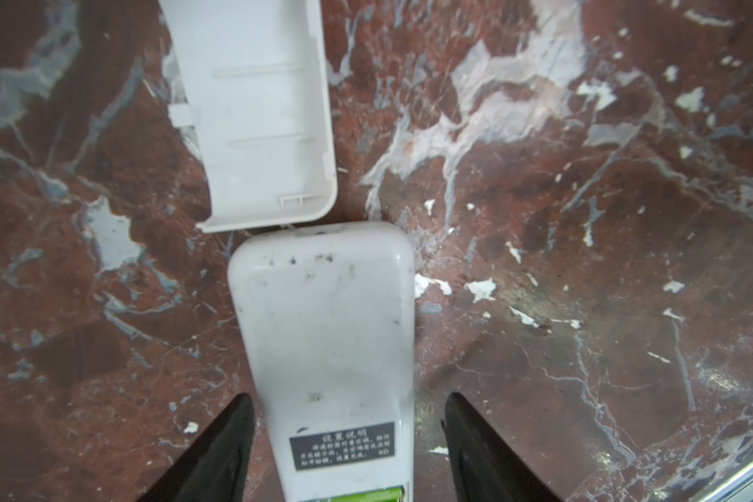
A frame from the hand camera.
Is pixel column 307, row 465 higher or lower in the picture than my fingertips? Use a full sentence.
In the picture, pixel column 307, row 465 appears lower than the fingertips.
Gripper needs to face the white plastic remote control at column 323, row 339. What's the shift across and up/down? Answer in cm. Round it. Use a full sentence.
The lateral and vertical move bringing the gripper in line with the white plastic remote control at column 323, row 339 is 1 centimetre to the left and 3 centimetres up.
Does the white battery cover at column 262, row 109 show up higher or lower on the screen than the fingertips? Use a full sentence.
The white battery cover at column 262, row 109 is higher in the image.
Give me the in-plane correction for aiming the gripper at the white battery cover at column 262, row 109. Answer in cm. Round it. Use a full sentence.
For the TCP to aim directly at the white battery cover at column 262, row 109, the required in-plane correction is 2 centimetres to the left and 9 centimetres up.
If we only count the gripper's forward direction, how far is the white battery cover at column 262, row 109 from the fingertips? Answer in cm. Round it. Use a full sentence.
Measured along the approach axis, the fingertips are short of the white battery cover at column 262, row 109 by 2 centimetres.
